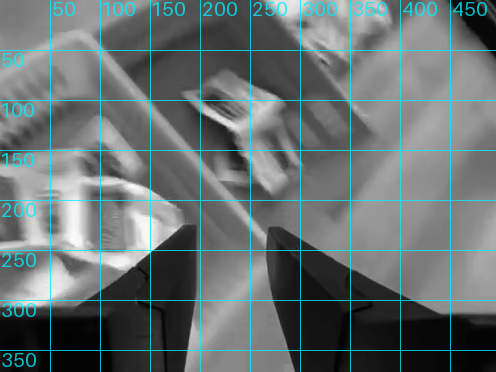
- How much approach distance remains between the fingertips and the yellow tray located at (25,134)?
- Approx. 0.085 meters.
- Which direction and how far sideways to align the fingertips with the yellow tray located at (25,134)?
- Something like 0.108 meters left.
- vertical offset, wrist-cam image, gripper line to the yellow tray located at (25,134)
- 0.021 meters up in the wrist view.
